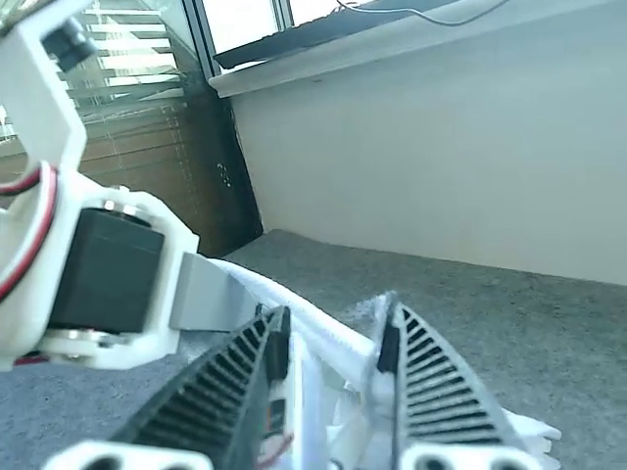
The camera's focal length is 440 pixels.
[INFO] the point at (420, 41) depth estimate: 46.2 cm
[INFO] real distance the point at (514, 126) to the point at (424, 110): 10.7 cm
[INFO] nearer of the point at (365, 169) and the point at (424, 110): the point at (424, 110)
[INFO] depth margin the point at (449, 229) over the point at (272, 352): 45.0 cm
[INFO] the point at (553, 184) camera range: 46.2 cm
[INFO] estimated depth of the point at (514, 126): 46.5 cm
